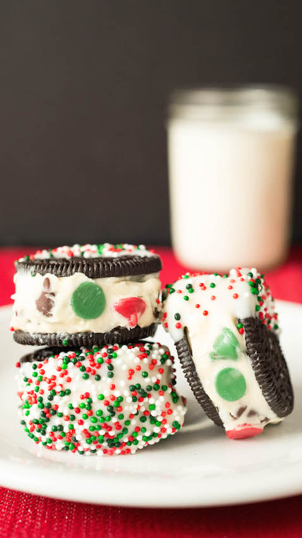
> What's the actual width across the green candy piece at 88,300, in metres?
0.011
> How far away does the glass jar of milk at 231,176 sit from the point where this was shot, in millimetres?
531
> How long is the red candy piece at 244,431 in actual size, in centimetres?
1.1
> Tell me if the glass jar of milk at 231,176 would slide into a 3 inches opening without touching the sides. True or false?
true
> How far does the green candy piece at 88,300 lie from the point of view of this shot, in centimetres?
31.5
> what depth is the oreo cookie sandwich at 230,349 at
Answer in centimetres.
31.3
